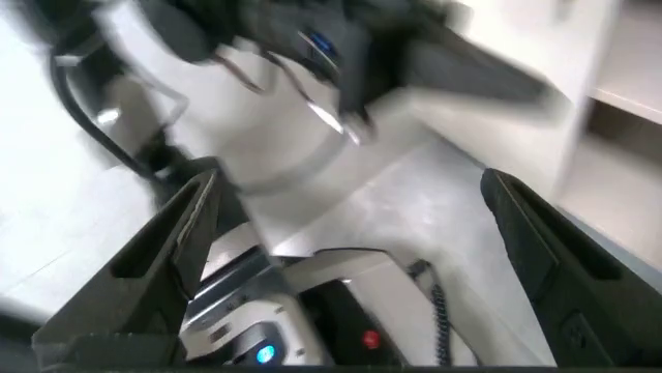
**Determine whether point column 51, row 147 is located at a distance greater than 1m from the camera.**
nope

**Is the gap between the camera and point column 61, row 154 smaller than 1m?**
yep

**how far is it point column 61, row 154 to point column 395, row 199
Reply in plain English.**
The direct distance between point column 61, row 154 and point column 395, row 199 works out to 0.810m.

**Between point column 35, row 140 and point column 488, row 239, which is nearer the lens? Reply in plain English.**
Of point column 488, row 239 and point column 35, row 140, nearest the camera position is point column 35, row 140.

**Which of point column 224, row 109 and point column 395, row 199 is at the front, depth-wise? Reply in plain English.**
Looking at point column 224, row 109 and point column 395, row 199, the camera sits closer to point column 224, row 109.

